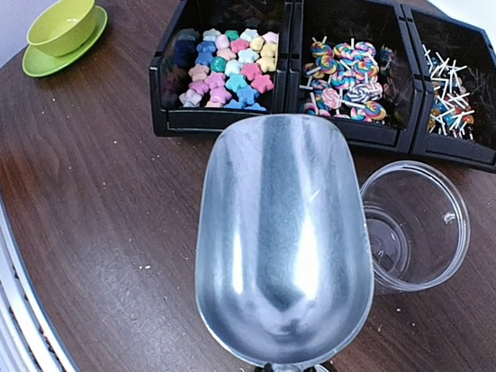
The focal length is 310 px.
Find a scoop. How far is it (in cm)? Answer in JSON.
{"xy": [285, 276], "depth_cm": 10.4}
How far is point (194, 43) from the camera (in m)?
0.307
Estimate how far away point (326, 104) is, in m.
0.295
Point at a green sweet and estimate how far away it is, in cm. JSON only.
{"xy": [219, 63], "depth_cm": 30.5}
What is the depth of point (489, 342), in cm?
24.9
